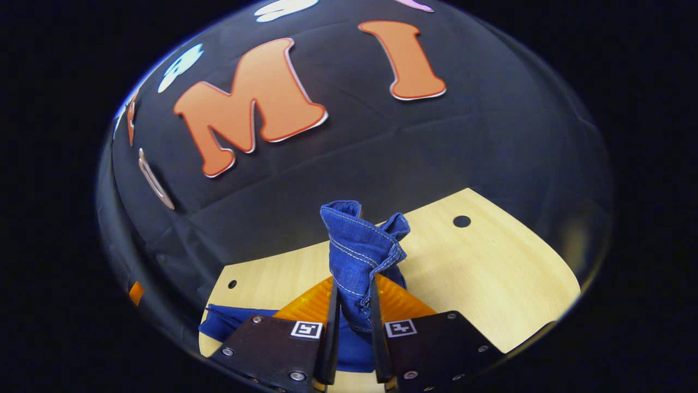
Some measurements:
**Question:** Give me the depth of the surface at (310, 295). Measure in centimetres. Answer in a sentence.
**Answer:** The camera is 10.6 cm from the surface at (310, 295).

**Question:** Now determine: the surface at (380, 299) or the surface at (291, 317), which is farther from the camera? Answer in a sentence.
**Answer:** The farther one is the surface at (380, 299).

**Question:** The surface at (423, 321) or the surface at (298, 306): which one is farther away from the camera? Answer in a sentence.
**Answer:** The surface at (298, 306) sits farther back.

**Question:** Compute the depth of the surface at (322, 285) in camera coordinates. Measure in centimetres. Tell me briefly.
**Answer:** 12.2 cm.

